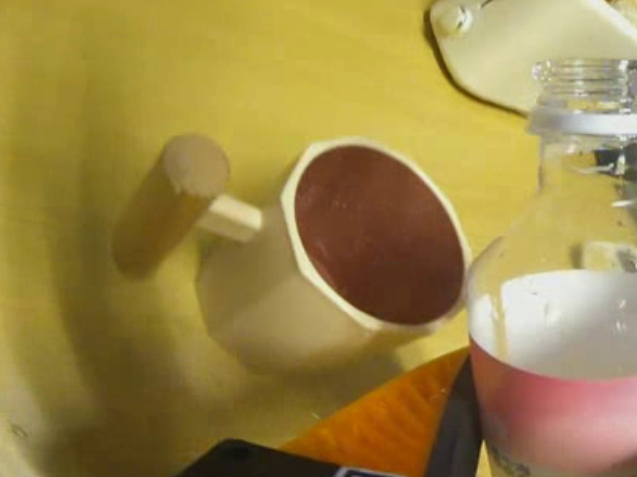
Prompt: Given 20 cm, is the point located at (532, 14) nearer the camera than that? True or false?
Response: False

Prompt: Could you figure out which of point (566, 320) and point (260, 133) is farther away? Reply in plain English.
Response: Point (260, 133) is deeper.

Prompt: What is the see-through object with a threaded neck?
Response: An open bottle

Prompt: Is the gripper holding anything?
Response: It doesn't clearly appear to be gripping anything, though its parts are close to the mug and bottle.

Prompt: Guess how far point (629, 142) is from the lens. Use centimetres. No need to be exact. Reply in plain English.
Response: Approximately 8 cm.

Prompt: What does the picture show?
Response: A toy-like cream mug with a brown inside sits on a yellowish wooden surface, next to an open clear bottle with a pink and white lower part, with black and orange gripper parts at the bottom edge.

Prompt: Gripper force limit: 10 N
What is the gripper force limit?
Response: The gripper force limit is 10 N.

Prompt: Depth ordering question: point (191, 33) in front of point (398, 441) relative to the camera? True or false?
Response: False

